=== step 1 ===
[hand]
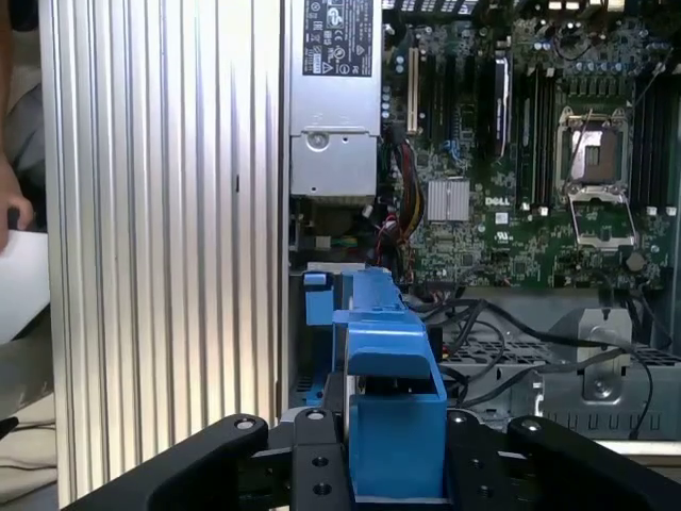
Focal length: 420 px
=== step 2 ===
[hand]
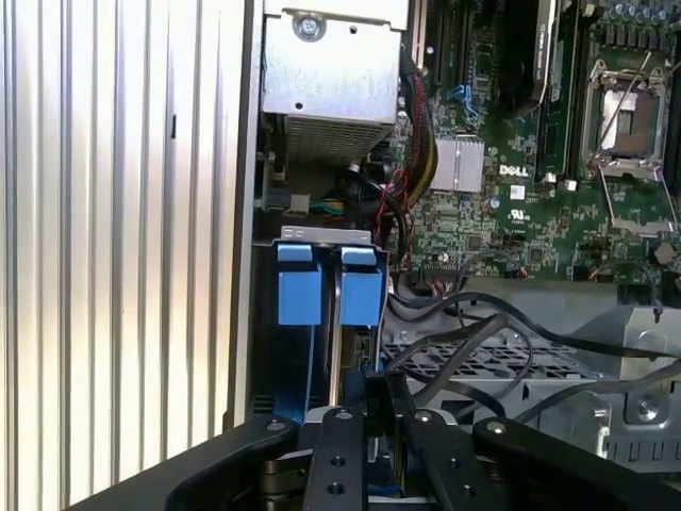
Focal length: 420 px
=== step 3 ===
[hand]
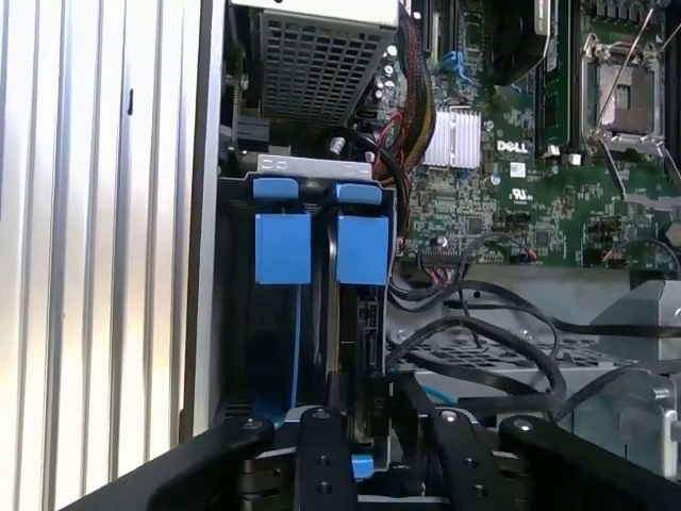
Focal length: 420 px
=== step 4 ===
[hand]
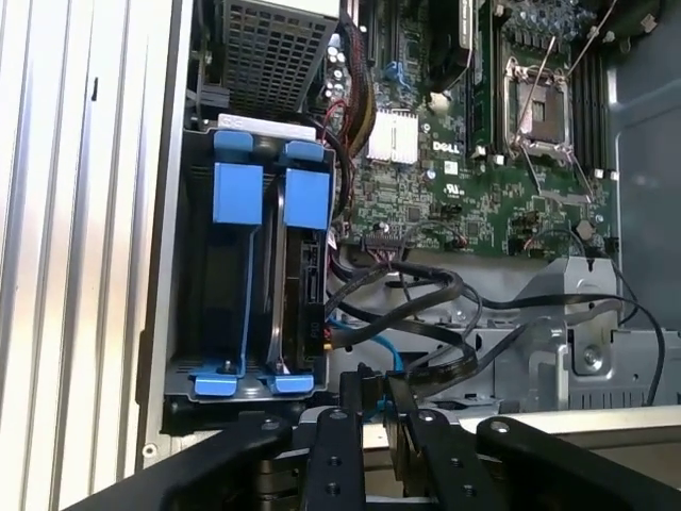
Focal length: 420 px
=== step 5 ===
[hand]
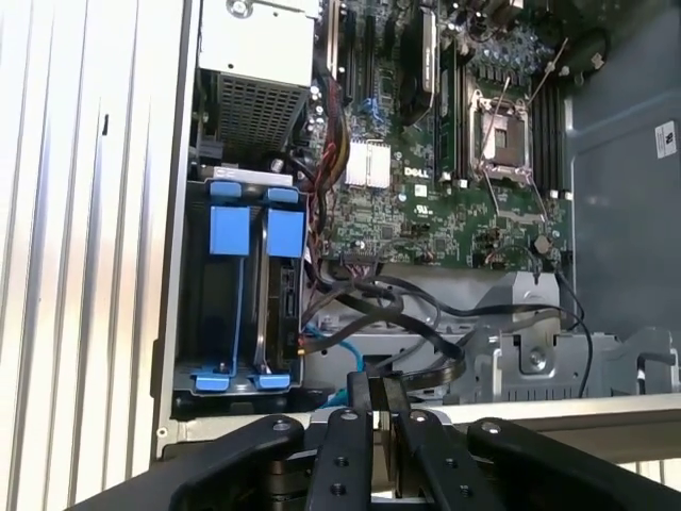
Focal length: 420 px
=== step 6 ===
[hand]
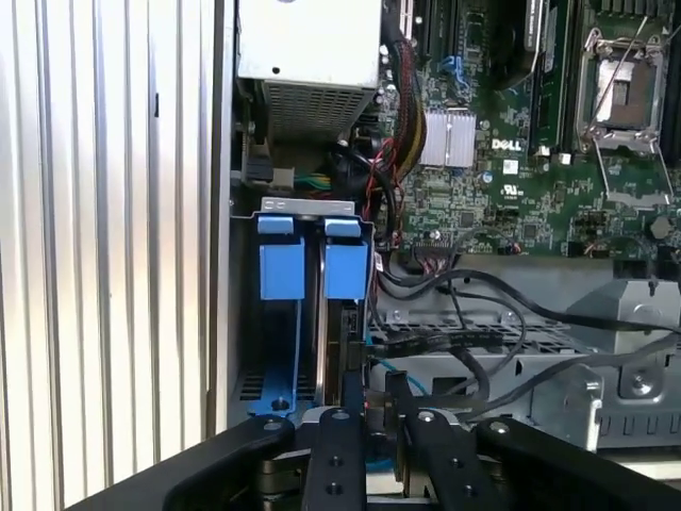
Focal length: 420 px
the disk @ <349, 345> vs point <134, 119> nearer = The disk @ <349, 345>.
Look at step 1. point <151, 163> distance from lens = 0.47 meters.
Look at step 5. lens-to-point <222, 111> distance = 0.27 meters.
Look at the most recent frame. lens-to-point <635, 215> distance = 0.37 meters.
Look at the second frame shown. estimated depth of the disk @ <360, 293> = 0.21 meters.
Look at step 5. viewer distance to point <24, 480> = 0.32 meters.
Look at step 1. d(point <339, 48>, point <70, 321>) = 0.42 meters.
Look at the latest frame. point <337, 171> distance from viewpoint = 0.28 meters.
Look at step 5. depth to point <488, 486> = 0.08 meters.
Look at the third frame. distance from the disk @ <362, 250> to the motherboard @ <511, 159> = 0.22 meters.
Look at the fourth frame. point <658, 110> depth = 0.39 meters.
